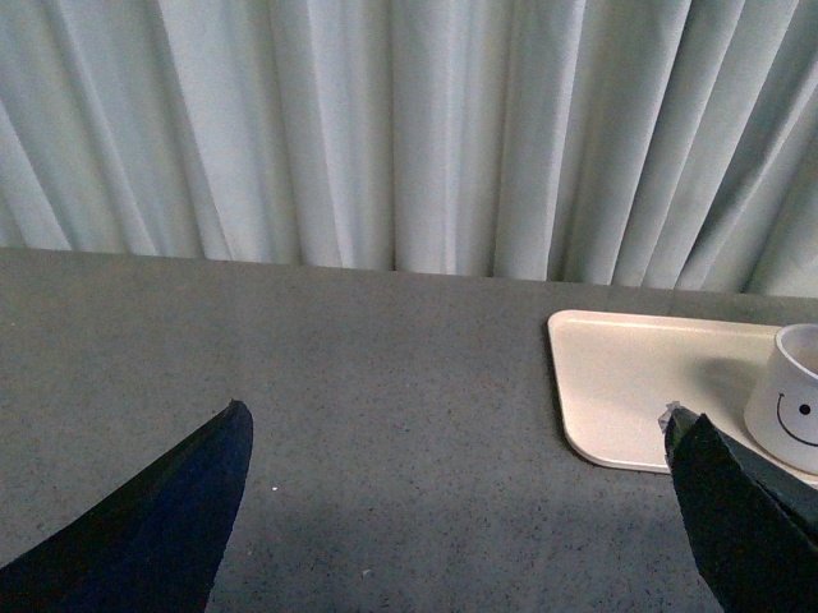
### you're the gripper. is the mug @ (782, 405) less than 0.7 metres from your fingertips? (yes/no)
Yes

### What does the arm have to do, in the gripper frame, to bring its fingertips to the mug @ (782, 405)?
Right 0.274 metres, then down 0.181 metres, then forward 0.218 metres

